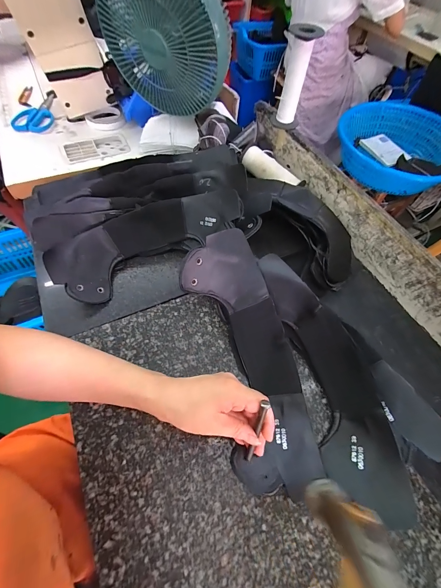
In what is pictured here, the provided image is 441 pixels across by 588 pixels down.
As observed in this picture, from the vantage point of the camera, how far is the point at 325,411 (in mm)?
331

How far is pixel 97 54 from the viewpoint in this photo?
62.7cm

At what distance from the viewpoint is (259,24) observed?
1715 millimetres

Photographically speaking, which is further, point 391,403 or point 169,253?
point 169,253

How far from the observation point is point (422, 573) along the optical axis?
259 millimetres

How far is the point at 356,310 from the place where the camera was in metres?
0.44

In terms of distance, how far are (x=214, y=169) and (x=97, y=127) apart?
0.51 meters

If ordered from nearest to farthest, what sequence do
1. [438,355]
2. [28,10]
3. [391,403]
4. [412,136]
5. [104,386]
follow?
[104,386]
[391,403]
[438,355]
[28,10]
[412,136]

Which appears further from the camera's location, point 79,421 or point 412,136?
point 412,136

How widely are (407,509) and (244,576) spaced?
0.17 metres

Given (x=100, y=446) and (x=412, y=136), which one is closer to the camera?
(x=100, y=446)

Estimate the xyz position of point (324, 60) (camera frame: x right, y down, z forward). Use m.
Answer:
(0.544, -1.221, 1.336)

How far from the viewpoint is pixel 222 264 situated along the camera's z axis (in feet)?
1.10

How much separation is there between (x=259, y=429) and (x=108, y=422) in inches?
7.07

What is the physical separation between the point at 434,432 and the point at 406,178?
47.23 inches

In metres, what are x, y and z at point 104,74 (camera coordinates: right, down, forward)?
(-0.288, -0.544, 0.633)

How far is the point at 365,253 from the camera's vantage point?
48.1 cm

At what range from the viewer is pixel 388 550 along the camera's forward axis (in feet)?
0.41

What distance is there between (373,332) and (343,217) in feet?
0.74

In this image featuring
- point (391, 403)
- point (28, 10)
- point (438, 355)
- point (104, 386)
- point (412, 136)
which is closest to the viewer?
point (104, 386)

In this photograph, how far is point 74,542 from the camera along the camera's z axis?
0.29 meters

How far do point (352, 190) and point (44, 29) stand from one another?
71.4 cm

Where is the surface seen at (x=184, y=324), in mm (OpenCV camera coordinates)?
(-53, 45, 379)
